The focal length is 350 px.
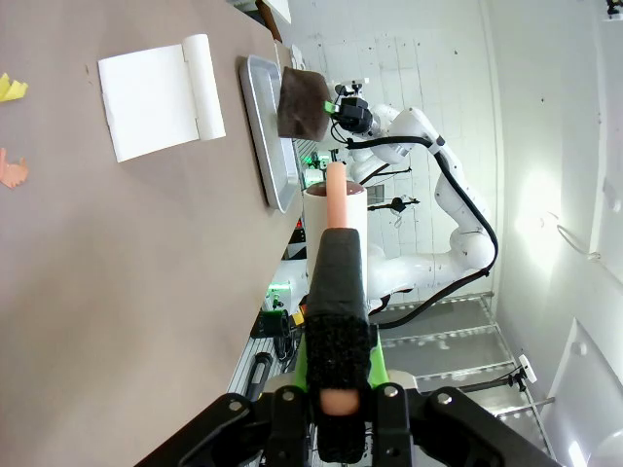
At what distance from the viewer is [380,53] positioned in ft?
10.770

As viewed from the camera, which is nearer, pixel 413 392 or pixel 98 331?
pixel 413 392

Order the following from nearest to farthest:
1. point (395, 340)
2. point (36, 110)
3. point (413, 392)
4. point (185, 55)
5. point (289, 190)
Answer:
point (413, 392), point (36, 110), point (185, 55), point (289, 190), point (395, 340)

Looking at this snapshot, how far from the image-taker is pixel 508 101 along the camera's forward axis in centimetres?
296.2

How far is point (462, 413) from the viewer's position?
8.1 centimetres

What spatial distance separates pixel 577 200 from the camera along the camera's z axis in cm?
209.7

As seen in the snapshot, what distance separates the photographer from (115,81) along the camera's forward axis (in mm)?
270

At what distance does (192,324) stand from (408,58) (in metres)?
3.652

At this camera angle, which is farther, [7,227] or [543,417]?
[543,417]

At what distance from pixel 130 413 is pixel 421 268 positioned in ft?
2.764

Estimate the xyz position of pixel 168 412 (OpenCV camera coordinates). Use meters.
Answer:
(-0.151, 0.183, 0.320)

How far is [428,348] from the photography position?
368.4 cm

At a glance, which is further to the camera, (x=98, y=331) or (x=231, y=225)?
(x=231, y=225)

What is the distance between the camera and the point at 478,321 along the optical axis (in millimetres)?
3884

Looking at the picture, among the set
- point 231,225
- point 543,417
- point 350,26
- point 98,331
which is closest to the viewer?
point 98,331

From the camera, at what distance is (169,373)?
1.109ft

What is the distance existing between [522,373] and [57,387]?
0.838 m

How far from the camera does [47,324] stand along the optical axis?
0.636ft

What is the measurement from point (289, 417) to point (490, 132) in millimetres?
3991

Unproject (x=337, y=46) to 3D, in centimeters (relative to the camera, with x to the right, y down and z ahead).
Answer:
(26.0, -199.9, 330.4)

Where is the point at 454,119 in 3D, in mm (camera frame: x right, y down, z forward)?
(1507, -1266, 3410)

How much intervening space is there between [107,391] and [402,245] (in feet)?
12.557

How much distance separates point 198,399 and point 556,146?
9.757 feet
